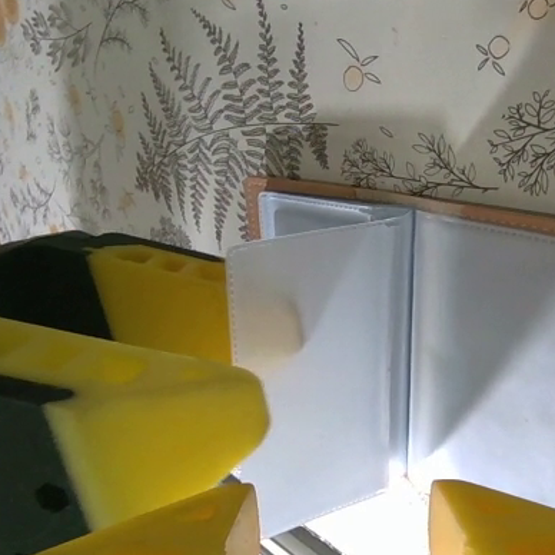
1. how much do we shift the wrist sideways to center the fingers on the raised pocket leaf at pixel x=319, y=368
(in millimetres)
Left by 6 millimeters
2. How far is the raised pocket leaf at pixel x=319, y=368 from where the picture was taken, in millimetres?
162 millimeters
